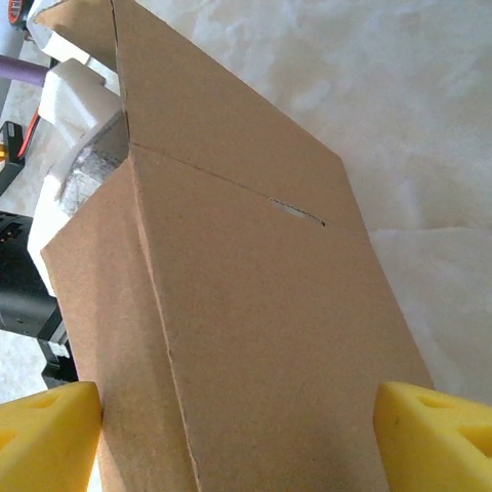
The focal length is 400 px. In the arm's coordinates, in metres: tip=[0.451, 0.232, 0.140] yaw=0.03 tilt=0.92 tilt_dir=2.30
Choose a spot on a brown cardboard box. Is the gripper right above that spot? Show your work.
Brown cardboard box: at (238, 330)
Spot straight below the gripper: (239, 402)
Offset right in the picture ≈ 0.000 m
Offset up in the picture ≈ 0.016 m
Picture right, in the arm's axes = (cos(yaw), sin(yaw)) = (cos(0.03), sin(0.03)) = (1.000, 0.030)
Picture up, in the arm's axes = (-sin(yaw), cos(yaw)) = (-0.030, 1.000)
Move = offset right × picture right + offset up × picture up = 0.000 × (1.000, 0.030) + 0.016 × (-0.030, 1.000) = (0.000, 0.016) m
New position = tip + move = (0.451, 0.232) + (0.000, 0.016) = (0.451, 0.248) m
Distance to move = √(0.000² + 0.016²) = 0.016 m
Lined up (within 0.02 m)? 0.016 < 0.02, so yes
